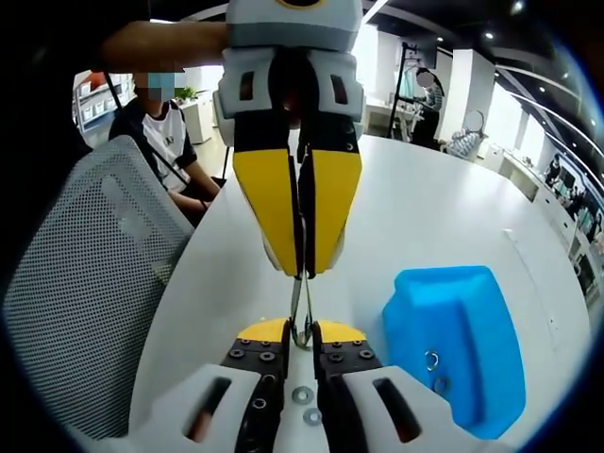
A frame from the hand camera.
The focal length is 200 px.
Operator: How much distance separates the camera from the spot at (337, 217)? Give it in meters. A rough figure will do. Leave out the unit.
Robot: 0.07
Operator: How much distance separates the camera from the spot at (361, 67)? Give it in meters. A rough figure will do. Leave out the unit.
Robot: 2.63
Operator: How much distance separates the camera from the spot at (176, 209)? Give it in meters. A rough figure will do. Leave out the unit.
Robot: 0.21
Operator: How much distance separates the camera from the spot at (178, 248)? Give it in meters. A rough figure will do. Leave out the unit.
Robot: 0.22
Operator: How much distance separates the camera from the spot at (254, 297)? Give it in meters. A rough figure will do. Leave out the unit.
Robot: 0.17
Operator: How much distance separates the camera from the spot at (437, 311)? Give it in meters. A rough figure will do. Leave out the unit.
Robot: 0.16
